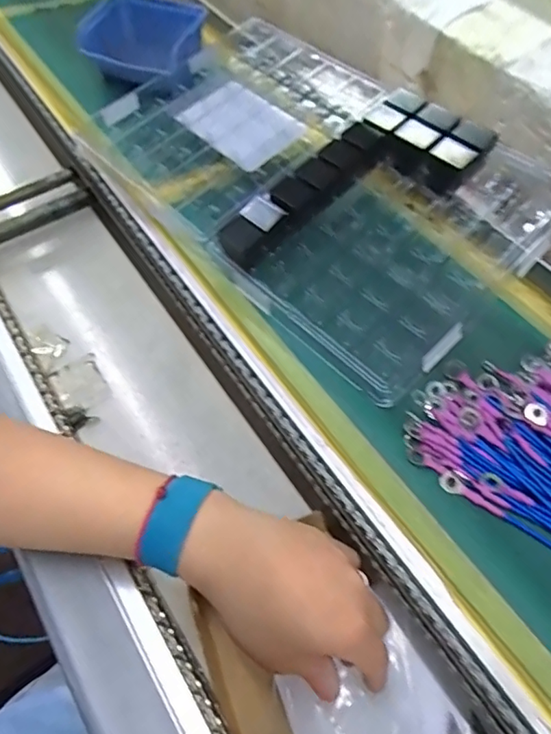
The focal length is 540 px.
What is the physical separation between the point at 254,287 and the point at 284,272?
26mm

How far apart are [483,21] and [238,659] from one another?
542 mm

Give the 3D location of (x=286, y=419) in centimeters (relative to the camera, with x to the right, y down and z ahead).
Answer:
(0.7, 3.4, 35.2)

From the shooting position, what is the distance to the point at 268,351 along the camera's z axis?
1.199 feet

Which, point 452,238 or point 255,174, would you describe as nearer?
point 452,238

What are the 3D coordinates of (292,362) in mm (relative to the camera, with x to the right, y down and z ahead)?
(11, -3, 355)

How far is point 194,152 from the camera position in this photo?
0.450m

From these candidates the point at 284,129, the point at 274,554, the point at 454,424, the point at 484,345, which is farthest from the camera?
the point at 284,129

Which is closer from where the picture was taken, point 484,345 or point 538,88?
point 484,345

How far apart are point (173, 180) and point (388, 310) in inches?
8.40

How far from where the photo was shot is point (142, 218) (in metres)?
0.445

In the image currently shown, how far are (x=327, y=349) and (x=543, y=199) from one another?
203 millimetres

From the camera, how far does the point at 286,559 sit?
0.884ft

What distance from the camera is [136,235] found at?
0.459 m

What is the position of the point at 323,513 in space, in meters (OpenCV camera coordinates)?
(0.035, 0.105, 0.388)

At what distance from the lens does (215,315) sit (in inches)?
15.57

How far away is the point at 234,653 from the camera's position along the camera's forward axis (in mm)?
368

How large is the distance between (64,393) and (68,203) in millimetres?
224

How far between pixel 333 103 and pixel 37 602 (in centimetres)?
43.6

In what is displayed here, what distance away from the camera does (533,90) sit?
41.8cm

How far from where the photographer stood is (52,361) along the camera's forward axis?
19.95 inches

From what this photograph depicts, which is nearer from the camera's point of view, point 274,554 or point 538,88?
point 274,554

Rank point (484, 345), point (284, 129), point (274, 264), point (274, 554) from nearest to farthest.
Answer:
1. point (274, 554)
2. point (484, 345)
3. point (274, 264)
4. point (284, 129)
